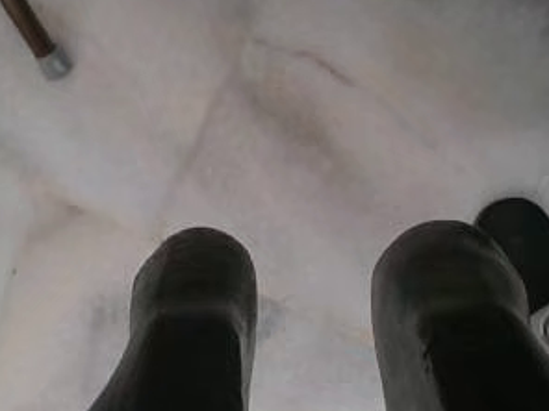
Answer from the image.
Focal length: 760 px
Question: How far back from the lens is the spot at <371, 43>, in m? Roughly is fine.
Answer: 0.62 m

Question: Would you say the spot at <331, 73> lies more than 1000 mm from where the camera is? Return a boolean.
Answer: False

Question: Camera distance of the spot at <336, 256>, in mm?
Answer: 618 mm

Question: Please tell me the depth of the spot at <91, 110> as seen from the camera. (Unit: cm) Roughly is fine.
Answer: 66 cm

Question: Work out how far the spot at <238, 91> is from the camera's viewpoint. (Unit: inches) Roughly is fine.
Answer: 25 in

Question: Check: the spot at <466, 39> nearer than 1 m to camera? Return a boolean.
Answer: True

